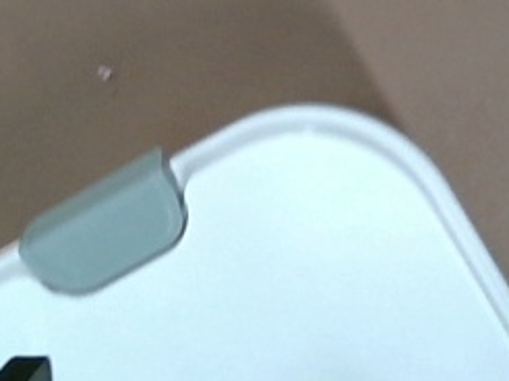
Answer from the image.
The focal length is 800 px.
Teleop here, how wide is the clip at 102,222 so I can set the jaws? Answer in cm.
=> Around 3.6 cm across.
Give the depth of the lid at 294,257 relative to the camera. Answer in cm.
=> Roughly 29.8 cm.
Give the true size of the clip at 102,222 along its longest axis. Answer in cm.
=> I'd say 6.6 cm.
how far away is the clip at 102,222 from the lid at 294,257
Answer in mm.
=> They're about 72 mm apart.
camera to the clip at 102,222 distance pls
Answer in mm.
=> Its depth is about 294 mm.
